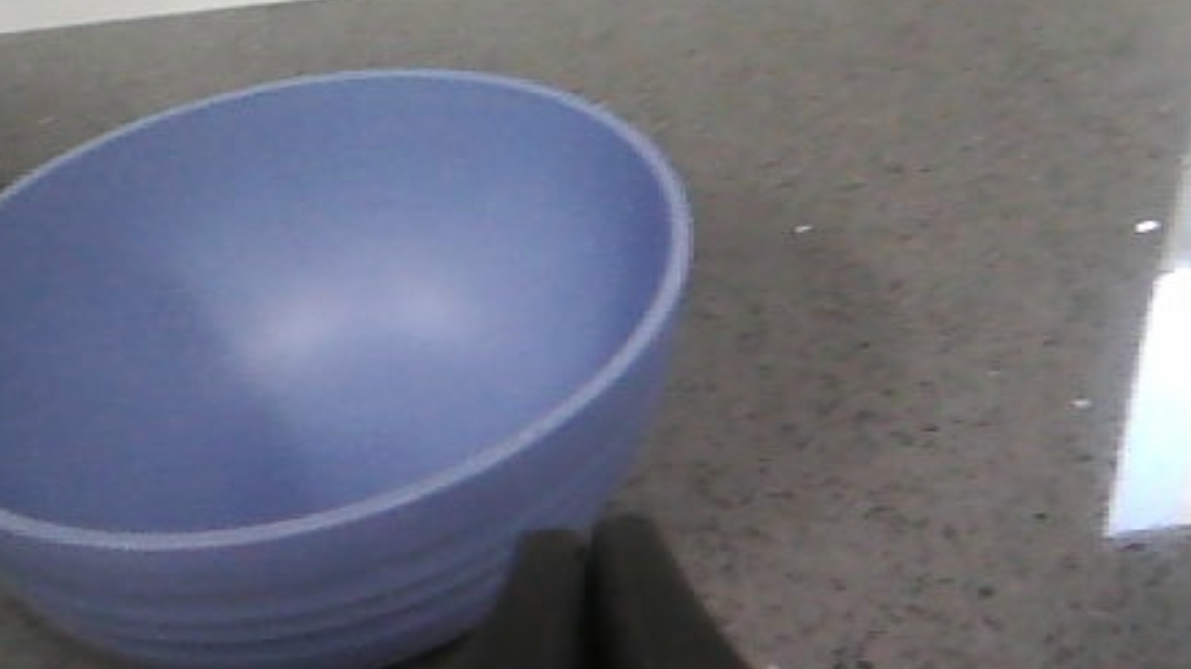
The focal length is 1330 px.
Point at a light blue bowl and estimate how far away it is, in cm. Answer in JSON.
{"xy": [252, 378], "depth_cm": 31.9}
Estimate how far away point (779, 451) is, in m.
0.303
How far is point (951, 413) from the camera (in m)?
0.309
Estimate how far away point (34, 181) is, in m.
0.286
